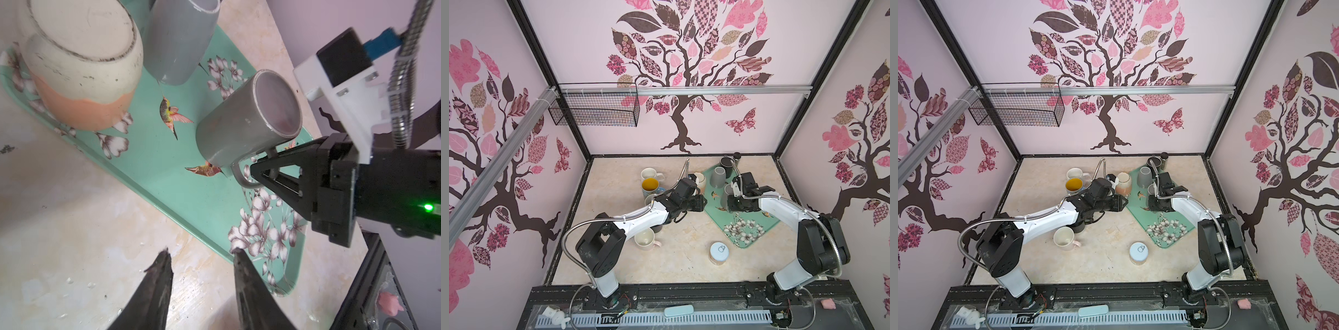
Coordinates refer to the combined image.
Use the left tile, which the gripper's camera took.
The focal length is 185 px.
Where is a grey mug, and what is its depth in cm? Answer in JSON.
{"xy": [245, 119], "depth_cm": 19.4}
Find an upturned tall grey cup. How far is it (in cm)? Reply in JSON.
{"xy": [179, 36], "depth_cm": 20.4}
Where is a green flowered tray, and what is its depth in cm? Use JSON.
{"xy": [162, 171], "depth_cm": 23.3}
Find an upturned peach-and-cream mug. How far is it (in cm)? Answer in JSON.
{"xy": [82, 65], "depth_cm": 12.5}
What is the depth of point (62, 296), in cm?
16.4
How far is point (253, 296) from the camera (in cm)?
6.7
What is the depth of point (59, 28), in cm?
12.1
